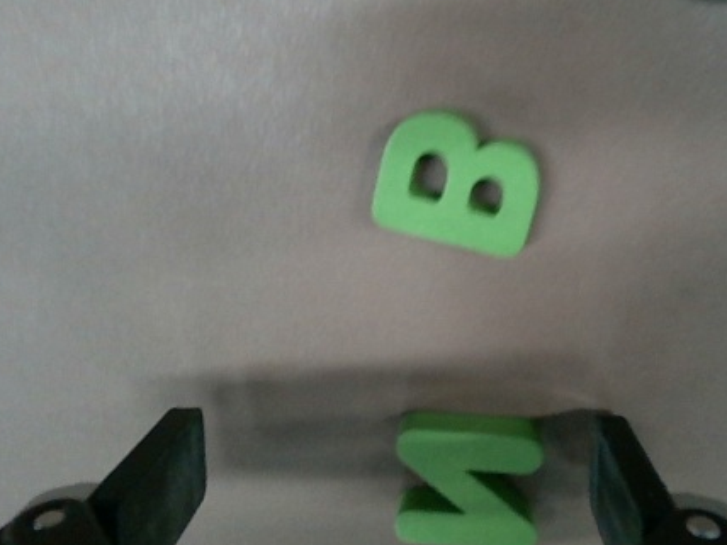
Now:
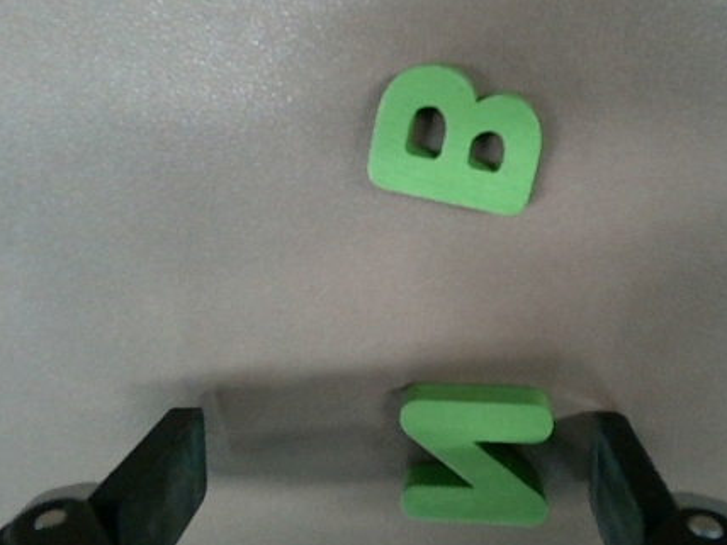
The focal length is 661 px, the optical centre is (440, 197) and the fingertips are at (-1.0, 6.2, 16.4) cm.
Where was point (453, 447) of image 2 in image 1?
[447, 475]
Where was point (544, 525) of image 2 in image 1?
out of view
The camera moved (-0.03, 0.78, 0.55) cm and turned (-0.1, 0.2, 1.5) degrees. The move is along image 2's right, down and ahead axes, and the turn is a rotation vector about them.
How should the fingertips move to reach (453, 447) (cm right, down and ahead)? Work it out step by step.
Same point in image 1: (447, 475)
Lens distortion: small
Corrected for the turn = (447, 475) rotated by (0.1, -0.2, -1.5) degrees = (452, 473)
Disparity in y = 473 - 447 = 26 px
Pixels from centre = 473 - 197 = 276 px
Depth = (focal length * move down - pixels from centre * move ahead) / disparity = (661 * 0.78 - 276 * 0.55) / 26 = (515.58 - 151.8) / 26 = 363.78 / 26 = 14.0 cm
Right of the camera = (x - centre x) * depth / focal length = (453 - 440) * 14.0 / 661 = 0.3 cm
Down from the camera = (y - centre y) * depth / focal length = (447 - 197) * 14.0 / 661 = 5.3 cm
From the fingertips = (right, down, depth) - fingertips = (0.3, 5.3, 14.0) - (-1.0, 6.2, 16.4) = (1.3, -0.9, -2.4) cm
Between the fingers? maybe
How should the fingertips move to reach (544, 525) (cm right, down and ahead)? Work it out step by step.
Same point in image 1: out of view, so can't triangulate
Depth: about 15.0 cm
Right of the camera = (x - centre x) * depth / focal length = (544 - 440) * 15.0 / 661 = 2.4 cm
Down from the camera = (y - centre y) * depth / focal length = (525 - 197) * 15.0 / 661 = 7.4 cm
From the fingertips = (right, down, depth) - fingertips = (2.4, 7.4, 15.0) - (-1.0, 6.2, 16.4) = (3.4, 1.2, -1.4) cm
Between the fingers? maybe
